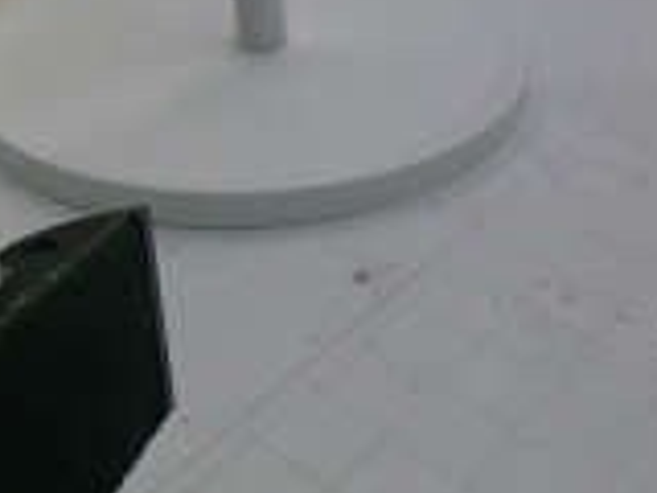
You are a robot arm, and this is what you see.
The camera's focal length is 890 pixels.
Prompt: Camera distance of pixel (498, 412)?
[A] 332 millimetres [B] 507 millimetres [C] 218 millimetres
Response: C

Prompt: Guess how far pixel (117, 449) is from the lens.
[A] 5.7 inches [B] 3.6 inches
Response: B

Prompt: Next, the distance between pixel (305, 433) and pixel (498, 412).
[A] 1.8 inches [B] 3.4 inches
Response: A

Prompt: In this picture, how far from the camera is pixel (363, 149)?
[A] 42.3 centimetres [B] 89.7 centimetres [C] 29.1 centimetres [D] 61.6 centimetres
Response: C

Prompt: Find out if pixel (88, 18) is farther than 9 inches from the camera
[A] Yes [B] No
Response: A

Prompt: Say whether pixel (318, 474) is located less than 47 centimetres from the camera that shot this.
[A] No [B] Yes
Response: B

